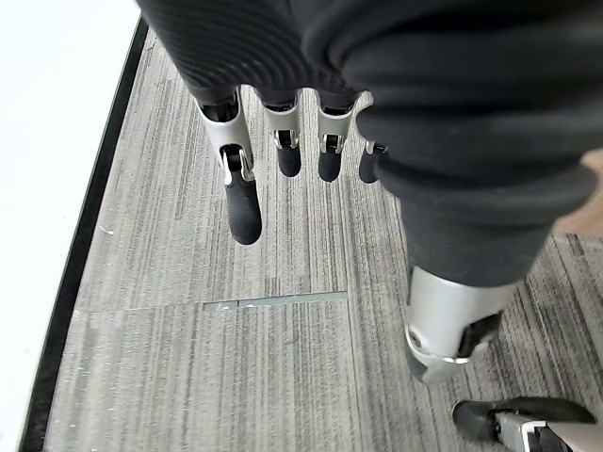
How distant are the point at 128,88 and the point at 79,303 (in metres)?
0.61

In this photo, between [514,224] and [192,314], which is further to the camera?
[192,314]

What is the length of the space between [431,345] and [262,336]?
0.47 meters

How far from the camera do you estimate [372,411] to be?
44.7 centimetres

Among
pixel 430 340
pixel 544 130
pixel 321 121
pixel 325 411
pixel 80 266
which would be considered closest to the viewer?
pixel 544 130

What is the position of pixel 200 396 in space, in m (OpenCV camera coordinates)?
(-0.183, 0.265, 0.504)

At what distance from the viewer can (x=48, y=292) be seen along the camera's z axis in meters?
0.59

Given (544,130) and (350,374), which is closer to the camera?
(544,130)

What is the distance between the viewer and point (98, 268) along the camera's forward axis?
645mm

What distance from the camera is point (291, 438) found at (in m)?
0.46

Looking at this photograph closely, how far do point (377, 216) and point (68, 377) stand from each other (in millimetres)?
668

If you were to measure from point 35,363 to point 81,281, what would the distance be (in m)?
0.17

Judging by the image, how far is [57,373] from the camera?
553 mm

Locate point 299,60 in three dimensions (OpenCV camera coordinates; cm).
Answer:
(-0.2, -4.2, 6.9)

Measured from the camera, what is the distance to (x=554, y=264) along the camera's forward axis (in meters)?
0.47

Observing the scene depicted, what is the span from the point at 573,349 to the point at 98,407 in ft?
2.56

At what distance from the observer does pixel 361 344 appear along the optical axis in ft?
1.58

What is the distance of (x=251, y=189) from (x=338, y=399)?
436 millimetres

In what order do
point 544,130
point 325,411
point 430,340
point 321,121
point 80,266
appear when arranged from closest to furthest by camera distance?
point 544,130, point 430,340, point 321,121, point 325,411, point 80,266

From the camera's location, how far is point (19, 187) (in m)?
0.57

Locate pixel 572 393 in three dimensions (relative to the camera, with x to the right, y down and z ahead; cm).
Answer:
(36.8, 21.1, 40.6)

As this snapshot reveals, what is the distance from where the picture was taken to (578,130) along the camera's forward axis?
48mm

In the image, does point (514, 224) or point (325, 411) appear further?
point (325, 411)
